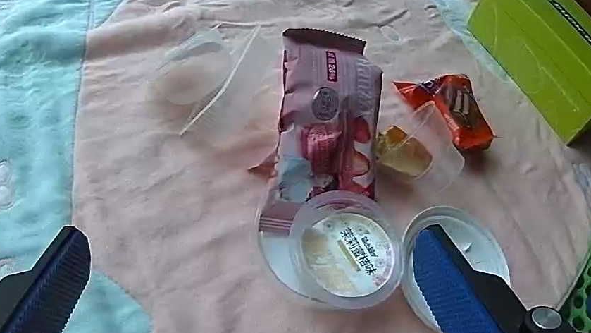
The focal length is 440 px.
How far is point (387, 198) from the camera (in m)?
0.298
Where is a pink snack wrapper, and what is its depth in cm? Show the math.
Position in the image: (333, 89)
Endpoints: (279, 129), (373, 141)
Apparent span = sqrt((373 - 279)^2 + (141 - 129)^2) = 95 px
Real span ≈ 6.1 cm
Distance from the camera = focal length * real span / apparent span = 440 * 6.1 / 95 = 28.3 cm
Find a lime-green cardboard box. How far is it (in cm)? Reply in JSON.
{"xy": [525, 19], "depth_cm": 41.9}
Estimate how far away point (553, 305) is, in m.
0.258
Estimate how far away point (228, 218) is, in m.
0.261
